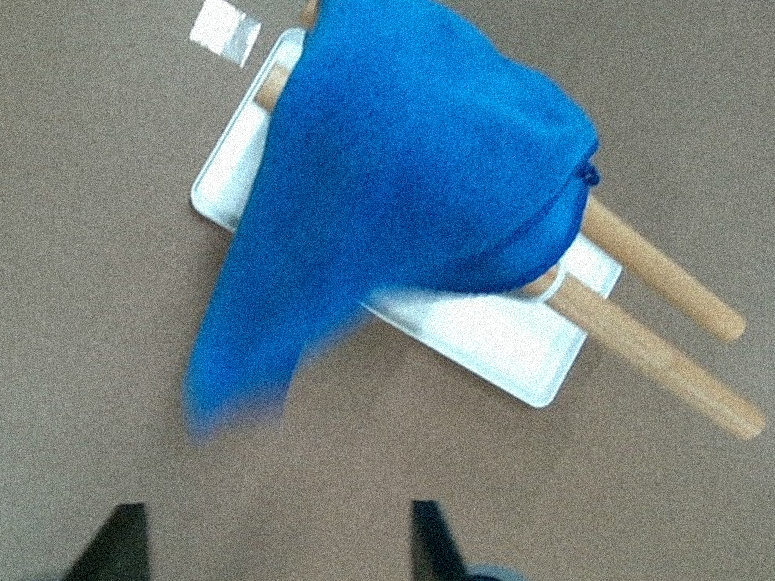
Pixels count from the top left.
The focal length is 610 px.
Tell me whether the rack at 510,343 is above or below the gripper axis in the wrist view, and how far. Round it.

Up 2 centimeters.

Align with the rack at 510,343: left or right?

Right.

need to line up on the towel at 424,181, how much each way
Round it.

Right 4 centimeters and up 10 centimeters.

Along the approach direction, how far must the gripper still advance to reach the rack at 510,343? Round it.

About 19 centimeters.

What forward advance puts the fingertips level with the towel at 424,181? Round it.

About 3 centimeters.

